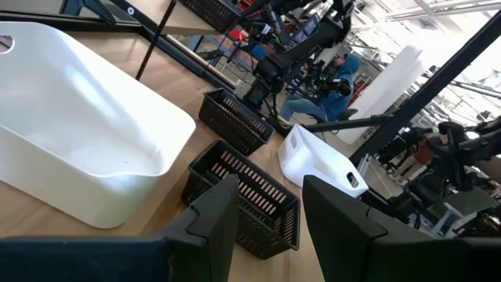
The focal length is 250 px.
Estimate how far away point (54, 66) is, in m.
0.289
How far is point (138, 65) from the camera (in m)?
0.555
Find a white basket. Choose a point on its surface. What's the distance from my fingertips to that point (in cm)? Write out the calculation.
Where the fingertips would meet: pixel (275, 187), depth ~ 11.0 cm
White basket: pixel (308, 157), depth ~ 53.5 cm
Ahead = object depth - fingertip depth = 53.5 - 11.0 = 42.5 cm
Right of the fingertips ~ 10.9 cm
Down from the fingertips ~ 1.2 cm
Total distance = sqrt(ahead**2 + right**2 + down**2) = sqrt(42.5**2 + 10.9**2 + 1.2**2) = 43.9 cm
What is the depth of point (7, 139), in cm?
18.1
